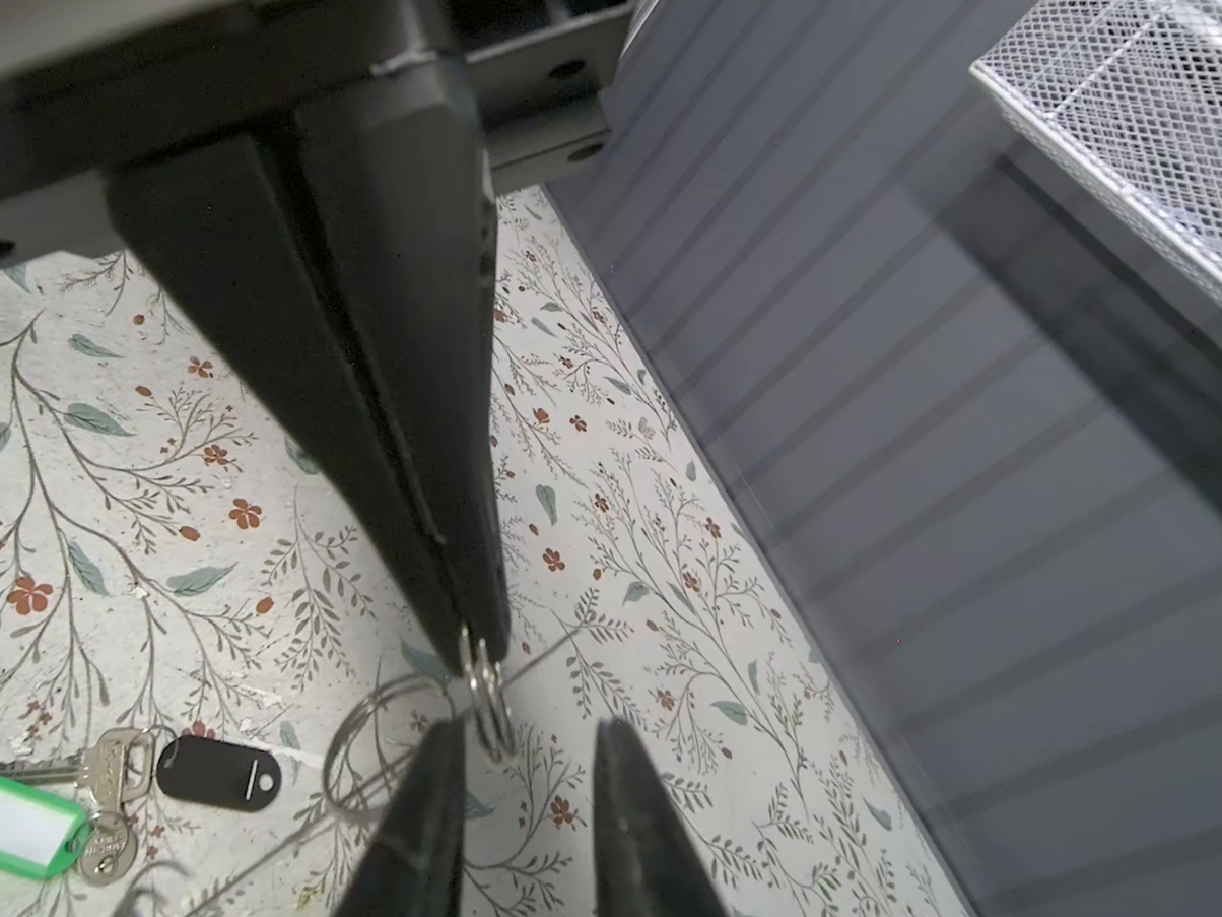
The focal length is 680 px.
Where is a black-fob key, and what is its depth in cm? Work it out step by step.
Pixel: (214, 774)
Opposite edges: (158, 762), (279, 786)
Apparent size = sqrt((279 - 158)**2 + (786 - 762)**2) = 123 px
Actual size ~ 4.8 cm
Distance = focal length * actual size / apparent size = 680 * 4.8 / 123 = 26.5 cm
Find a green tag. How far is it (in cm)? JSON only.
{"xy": [4, 825], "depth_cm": 23.1}
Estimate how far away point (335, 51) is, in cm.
8.1
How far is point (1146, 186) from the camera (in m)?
0.375
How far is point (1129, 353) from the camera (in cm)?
46.2
